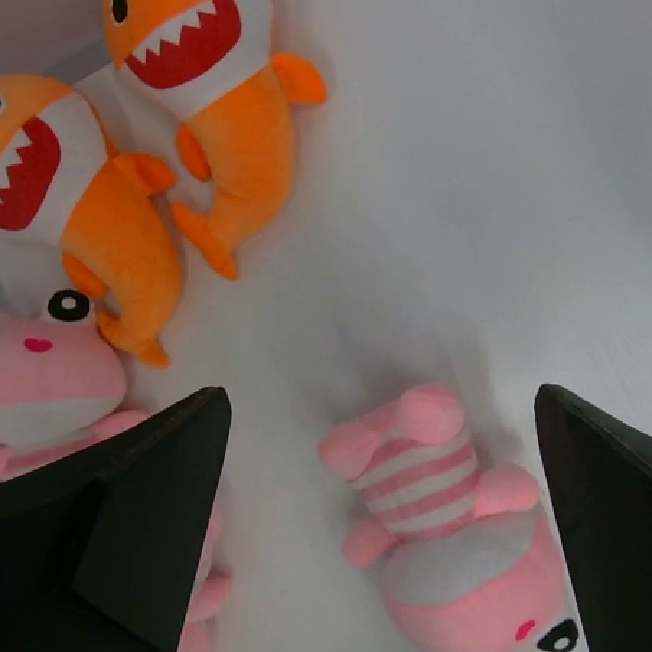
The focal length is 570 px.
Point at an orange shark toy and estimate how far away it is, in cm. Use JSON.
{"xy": [33, 168], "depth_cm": 35.9}
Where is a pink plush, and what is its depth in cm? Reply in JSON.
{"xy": [473, 579], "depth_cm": 32.4}
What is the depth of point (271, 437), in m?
0.430
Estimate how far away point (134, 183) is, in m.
0.397
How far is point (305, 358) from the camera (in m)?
0.423
